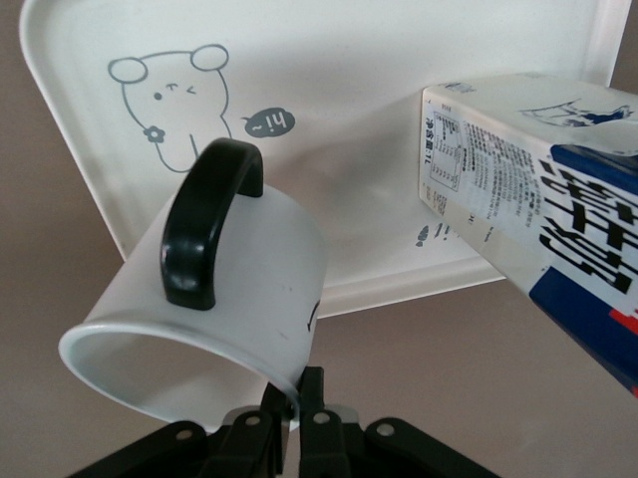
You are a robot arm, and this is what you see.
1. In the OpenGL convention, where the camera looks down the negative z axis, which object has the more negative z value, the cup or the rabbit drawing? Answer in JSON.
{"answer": "the rabbit drawing"}
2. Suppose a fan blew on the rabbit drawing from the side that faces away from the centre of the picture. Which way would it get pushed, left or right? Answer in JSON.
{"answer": "right"}
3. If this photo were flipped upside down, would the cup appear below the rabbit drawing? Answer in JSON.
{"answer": "no"}
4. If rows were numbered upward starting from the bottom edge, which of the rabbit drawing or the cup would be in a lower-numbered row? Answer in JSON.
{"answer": "the cup"}
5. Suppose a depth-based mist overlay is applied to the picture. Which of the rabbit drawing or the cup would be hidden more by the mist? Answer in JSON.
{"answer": "the rabbit drawing"}
